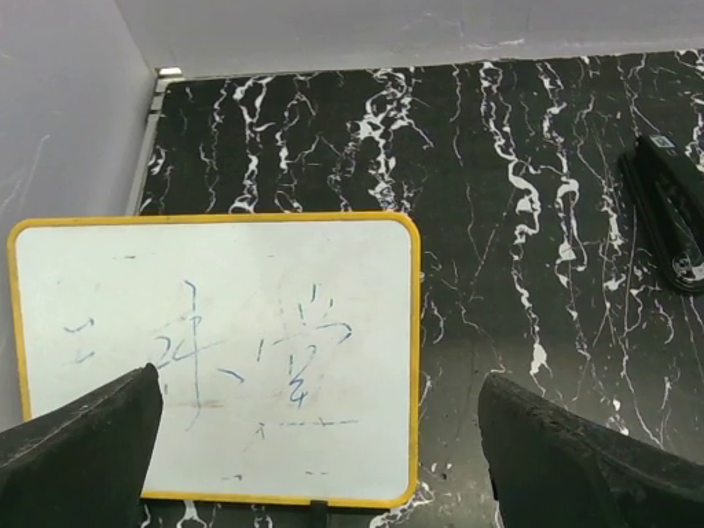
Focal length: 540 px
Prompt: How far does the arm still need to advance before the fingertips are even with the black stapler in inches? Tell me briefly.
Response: Looking down the gripper's axis, the fingertips are behind the black stapler by 9.8 inches.

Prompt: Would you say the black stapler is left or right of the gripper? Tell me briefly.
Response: Relative to the end effector, the black stapler falls on the right.

